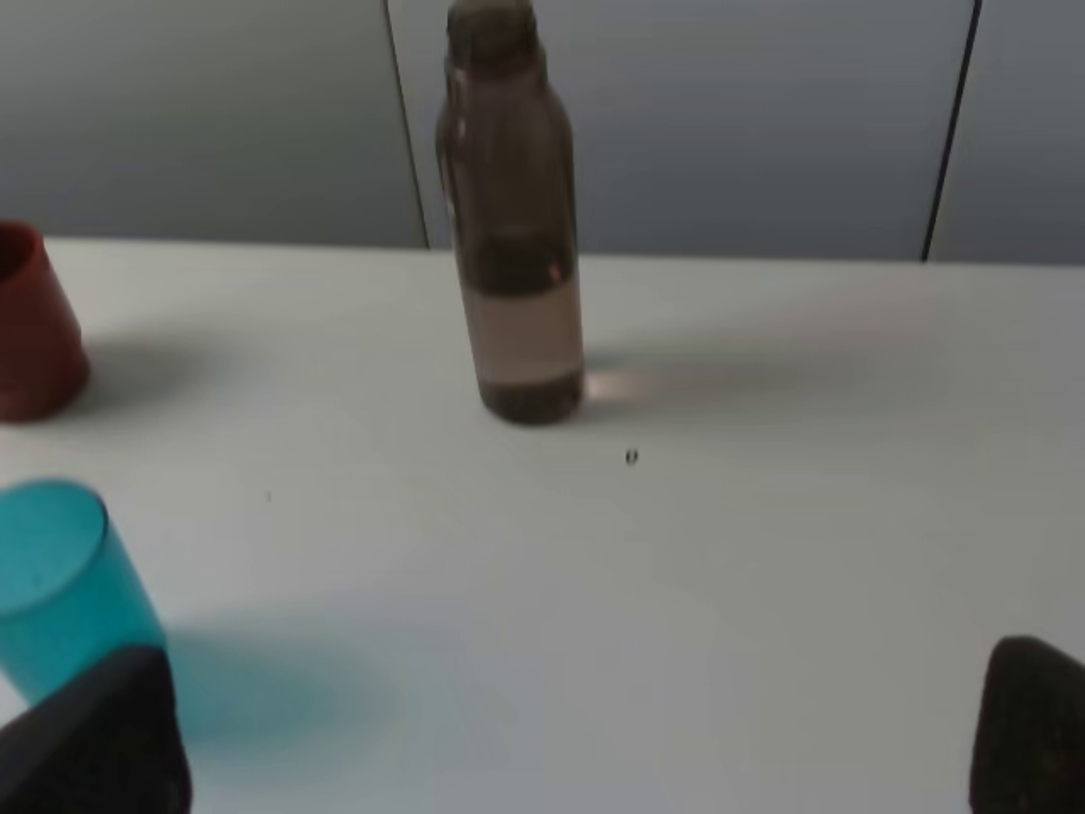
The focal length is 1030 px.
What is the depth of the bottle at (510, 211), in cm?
50.7
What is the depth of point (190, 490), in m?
0.561
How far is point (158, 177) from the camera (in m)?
0.865
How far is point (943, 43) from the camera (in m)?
0.689
